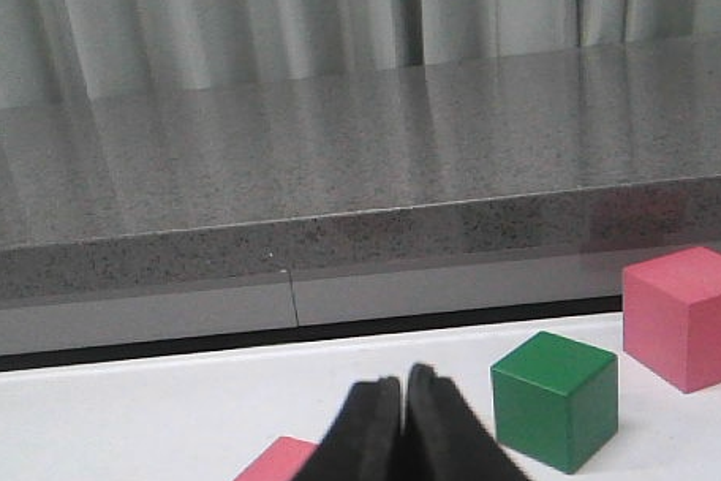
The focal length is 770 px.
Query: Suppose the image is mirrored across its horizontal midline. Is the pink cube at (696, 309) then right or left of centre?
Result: right
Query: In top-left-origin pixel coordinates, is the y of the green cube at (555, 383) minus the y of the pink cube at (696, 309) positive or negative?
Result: positive
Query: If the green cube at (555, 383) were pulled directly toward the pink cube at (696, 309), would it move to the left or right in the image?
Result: right
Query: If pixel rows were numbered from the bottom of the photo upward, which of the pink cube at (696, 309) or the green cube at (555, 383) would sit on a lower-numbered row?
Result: the green cube
